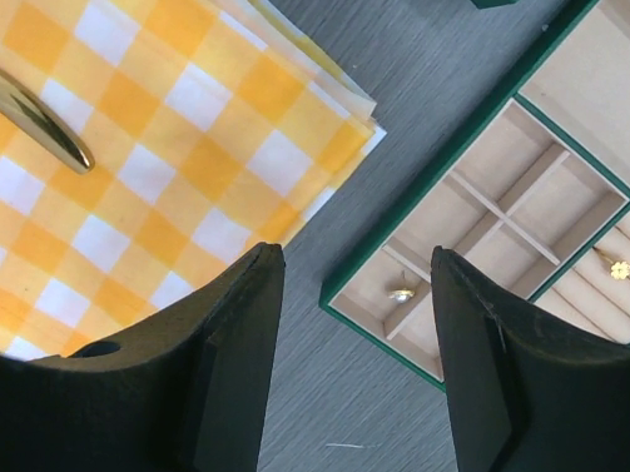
The arm's lateral step to align the jaws with the checkered cloth at pixel 219,145 is 7.0 centimeters left.
The gap between the jaw tips and the large divided box at pixel 611,158 is about 17.4 centimeters.
The camera depth at the checkered cloth at pixel 219,145 is 24.9 centimeters.
